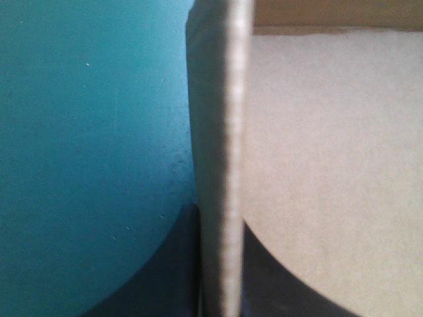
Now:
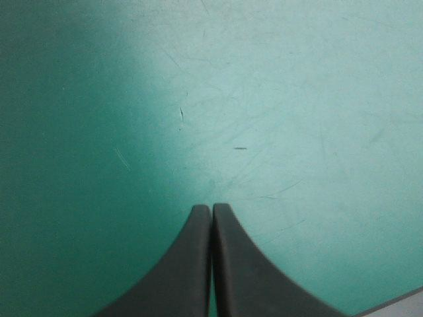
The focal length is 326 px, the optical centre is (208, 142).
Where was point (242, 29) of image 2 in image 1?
out of view
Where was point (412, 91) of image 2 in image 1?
out of view
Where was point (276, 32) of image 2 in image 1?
out of view
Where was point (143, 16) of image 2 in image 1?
out of view
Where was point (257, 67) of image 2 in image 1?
out of view
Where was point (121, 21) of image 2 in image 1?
out of view
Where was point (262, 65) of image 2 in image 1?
out of view
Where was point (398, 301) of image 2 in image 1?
out of view
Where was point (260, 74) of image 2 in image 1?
out of view
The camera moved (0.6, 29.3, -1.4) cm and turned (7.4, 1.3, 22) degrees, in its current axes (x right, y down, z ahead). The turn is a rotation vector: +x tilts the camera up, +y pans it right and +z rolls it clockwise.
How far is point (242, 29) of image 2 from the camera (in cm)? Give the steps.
Match in image 1: out of view, so can't triangulate
Depth ≈ 21.9 cm
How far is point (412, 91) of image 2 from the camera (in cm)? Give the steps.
Match in image 1: out of view, so can't triangulate
Depth ≈ 20.8 cm
